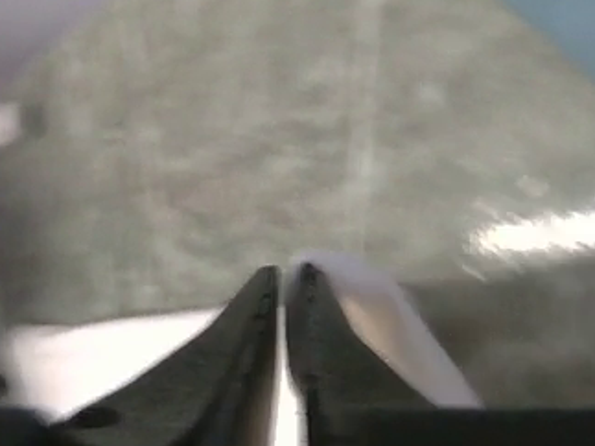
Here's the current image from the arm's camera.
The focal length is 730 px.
> Find the distance between point 10,371 and the camera. Report lengths in inches.
The depth of point 10,371 is 28.0 inches.
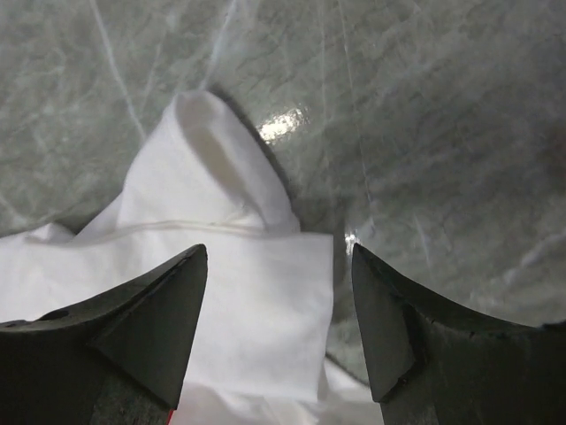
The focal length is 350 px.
> Find the distance between point 288,272 and the camera. Report lengths in inches.
The depth of point 288,272 is 7.2 inches.
